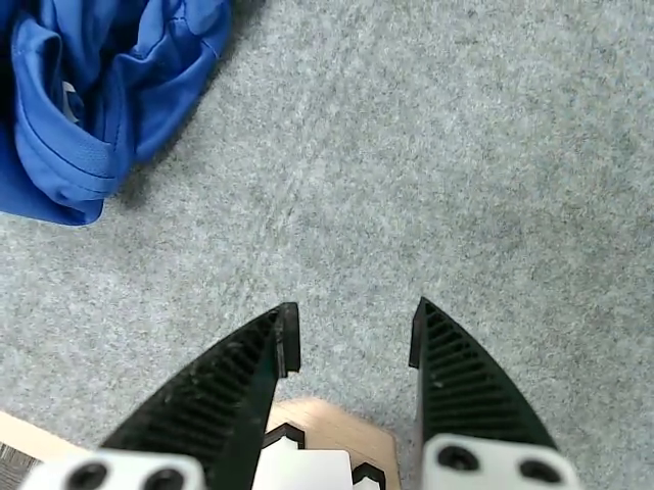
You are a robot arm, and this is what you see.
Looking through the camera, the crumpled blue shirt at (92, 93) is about 0.212m away.
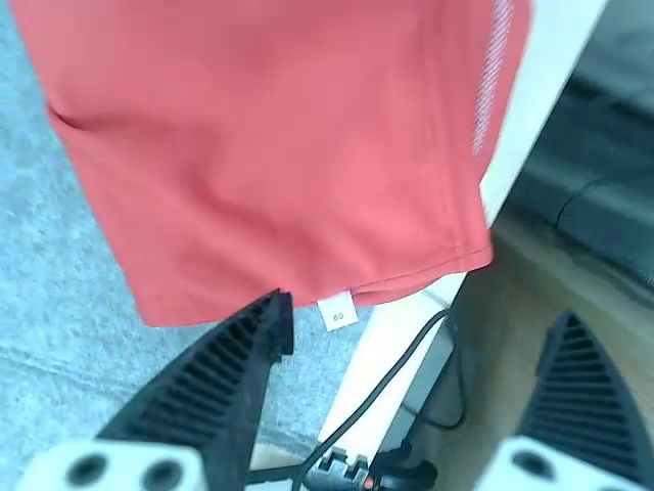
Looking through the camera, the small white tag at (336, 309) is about 0.236m away.
